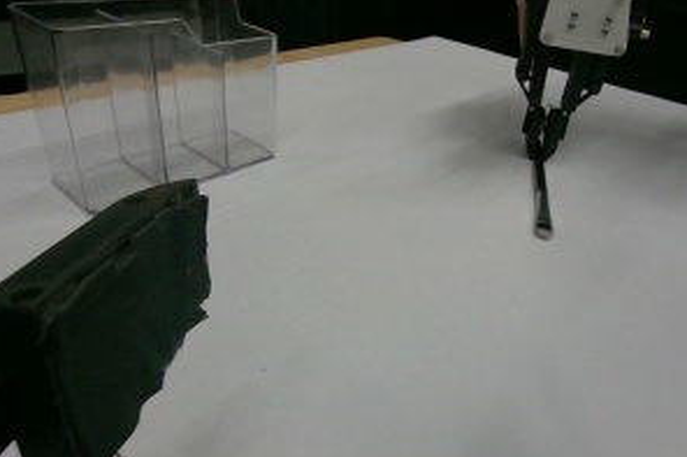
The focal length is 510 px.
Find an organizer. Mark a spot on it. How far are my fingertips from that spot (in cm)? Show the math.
Where the fingertips would meet: pixel (448, 217), depth ≈ 11.4 cm
Organizer: pixel (152, 68), depth ≈ 26.2 cm
Forward = object depth − fingertip depth = 26.2 − 11.4 = 14.8 cm
Right of the fingertips ≈ -14.2 cm
Down from the fingertips ≈ -6.8 cm
Total distance = √(forward² + right² + down²) = √(14.8² + (-14.2)² + (-6.8)²) = 21.6 cm
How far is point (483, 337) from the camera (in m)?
0.229
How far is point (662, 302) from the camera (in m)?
0.267
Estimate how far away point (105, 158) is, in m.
0.267
